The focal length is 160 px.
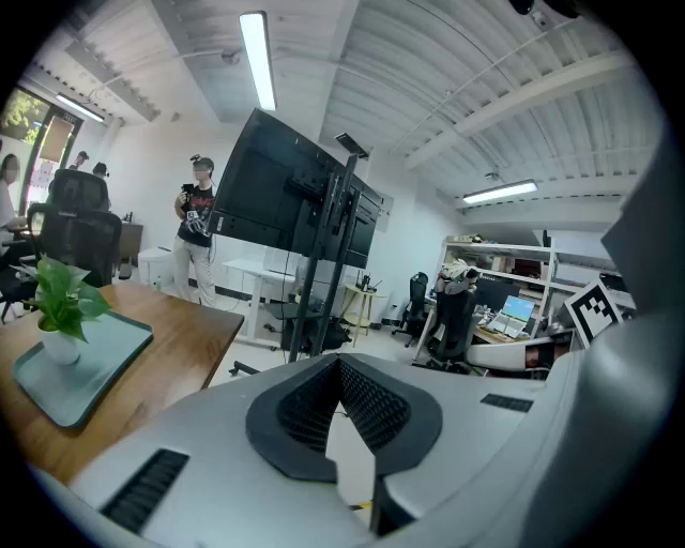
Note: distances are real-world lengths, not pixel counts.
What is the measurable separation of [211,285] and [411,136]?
324.7 cm

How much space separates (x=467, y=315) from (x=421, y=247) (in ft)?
6.359

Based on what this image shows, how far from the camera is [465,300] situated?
1.245m

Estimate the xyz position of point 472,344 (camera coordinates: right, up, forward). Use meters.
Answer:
(1.347, -0.744, 1.279)

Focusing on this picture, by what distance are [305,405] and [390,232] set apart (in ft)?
8.977

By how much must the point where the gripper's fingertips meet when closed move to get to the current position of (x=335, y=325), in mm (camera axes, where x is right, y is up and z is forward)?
(-58, -651, 1886)

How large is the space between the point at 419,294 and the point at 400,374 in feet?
8.433

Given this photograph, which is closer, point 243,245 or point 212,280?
point 212,280

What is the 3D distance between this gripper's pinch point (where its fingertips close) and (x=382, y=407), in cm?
5.1

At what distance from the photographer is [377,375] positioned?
7.4 centimetres

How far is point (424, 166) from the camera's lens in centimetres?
237.8

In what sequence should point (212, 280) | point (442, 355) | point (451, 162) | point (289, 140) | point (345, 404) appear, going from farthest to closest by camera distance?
point (451, 162) > point (212, 280) > point (442, 355) > point (289, 140) > point (345, 404)

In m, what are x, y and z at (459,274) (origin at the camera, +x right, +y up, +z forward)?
(1.072, -0.033, 1.247)

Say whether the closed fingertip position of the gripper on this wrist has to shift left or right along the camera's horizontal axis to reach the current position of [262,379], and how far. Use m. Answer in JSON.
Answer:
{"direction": "left", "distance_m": 0.048}

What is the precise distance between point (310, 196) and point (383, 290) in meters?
2.229

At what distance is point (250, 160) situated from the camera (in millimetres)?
635

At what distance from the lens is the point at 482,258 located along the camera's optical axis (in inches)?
111.99

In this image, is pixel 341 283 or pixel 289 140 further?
pixel 341 283

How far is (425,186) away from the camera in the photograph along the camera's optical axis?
2.765 m

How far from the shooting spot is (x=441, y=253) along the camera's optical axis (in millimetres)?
3121

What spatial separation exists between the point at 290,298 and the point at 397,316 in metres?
2.205

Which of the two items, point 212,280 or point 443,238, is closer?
point 212,280

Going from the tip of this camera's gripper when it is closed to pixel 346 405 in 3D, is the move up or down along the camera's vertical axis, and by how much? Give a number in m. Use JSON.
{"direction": "down", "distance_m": 0.037}

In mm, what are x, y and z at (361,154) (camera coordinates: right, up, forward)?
(160, 856, 1033)

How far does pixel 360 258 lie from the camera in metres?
1.320

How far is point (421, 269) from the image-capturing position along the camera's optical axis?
298.6 cm

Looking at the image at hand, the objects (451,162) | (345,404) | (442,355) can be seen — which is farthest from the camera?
(451,162)
